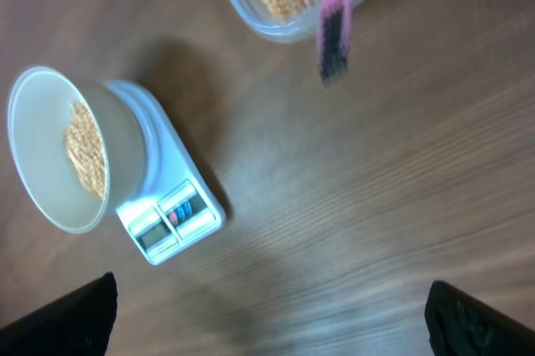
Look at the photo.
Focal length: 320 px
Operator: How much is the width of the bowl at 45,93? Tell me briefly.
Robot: About 164 millimetres.
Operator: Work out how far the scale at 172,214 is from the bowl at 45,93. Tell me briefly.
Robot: Around 190 millimetres, point to point.
